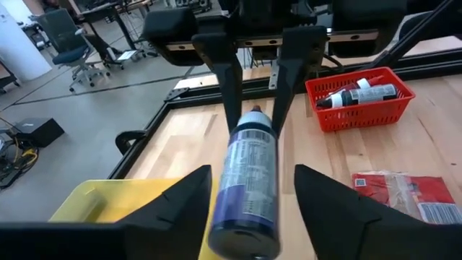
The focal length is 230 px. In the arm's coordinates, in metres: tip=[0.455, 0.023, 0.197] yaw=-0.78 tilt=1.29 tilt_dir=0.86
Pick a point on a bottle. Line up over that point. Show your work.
Bottle: pixel (244, 230)
Going straight down, the gripper lands at: (256, 177)
Offset right in the image ≈ -0.008 m
Offset up in the image ≈ -0.023 m
Image right, in the arm's axes = (cos(yaw), sin(yaw)) = (cos(-0.78), sin(-0.78)) = (0.711, -0.703)
Image up, in the arm's axes = (-sin(yaw), cos(yaw)) = (0.703, 0.711)
Move = offset right * image right + offset up * image up = -0.008 * (0.711, -0.703) + (-0.023) * (0.703, 0.711) = (-0.022, -0.011) m
Target = tip + move = (0.455, 0.023) + (-0.022, -0.011) = (0.433, 0.012) m
Length of the move = sqrt((-0.022)^2 + (-0.011)^2) = 0.025 m
Lined up already (within 0.02 m)? 0.025 >= 0.02, so no
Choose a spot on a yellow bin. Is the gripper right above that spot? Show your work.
Yellow bin: pixel (103, 199)
Going straight down, the gripper lands at: (256, 177)
Offset right in the image ≈ -0.290 m
Offset up in the image ≈ 0.177 m (as if seen from straight overhead; perspective puts the point's pixel below the landing spot)
Image right, in the arm's axes = (cos(yaw), sin(yaw)) = (cos(-0.78), sin(-0.78)) = (0.711, -0.703)
Image up, in the arm's axes = (-sin(yaw), cos(yaw)) = (0.703, 0.711)
Move = offset right * image right + offset up * image up = -0.290 * (0.711, -0.703) + 0.177 * (0.703, 0.711) = (-0.082, 0.330) m
Target = tip + move = (0.455, 0.023) + (-0.082, 0.330) = (0.373, 0.353) m
Length of the move = sqrt((-0.082)^2 + 0.330^2) = 0.340 m
Lined up (within 0.02 m)? 0.340 >= 0.02, so no
